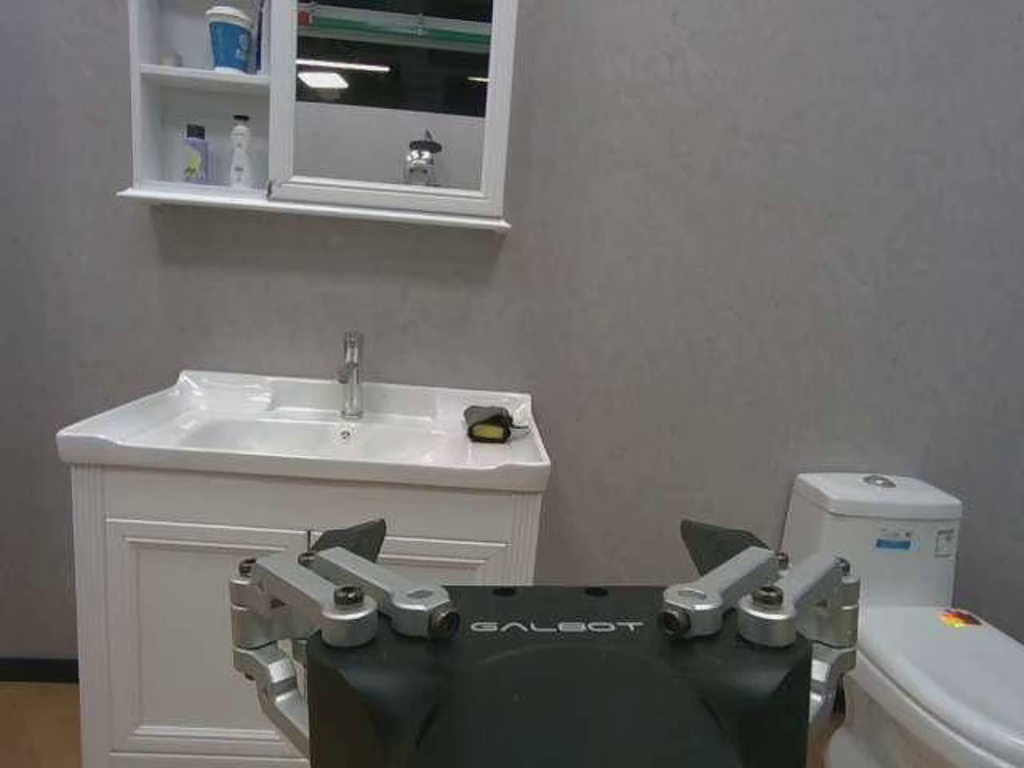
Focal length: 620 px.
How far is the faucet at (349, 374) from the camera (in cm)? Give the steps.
Actual size ~ 19.3 cm
Endpoints: (349, 332), (349, 418)
Apparent size = 418 - 332 = 86 px
Distance = focal length * actual size / apparent size = 620 * 19.3 / 86 = 139.1 cm
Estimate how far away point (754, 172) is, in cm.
142.5
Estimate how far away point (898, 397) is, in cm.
155.9
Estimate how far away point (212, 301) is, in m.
1.39
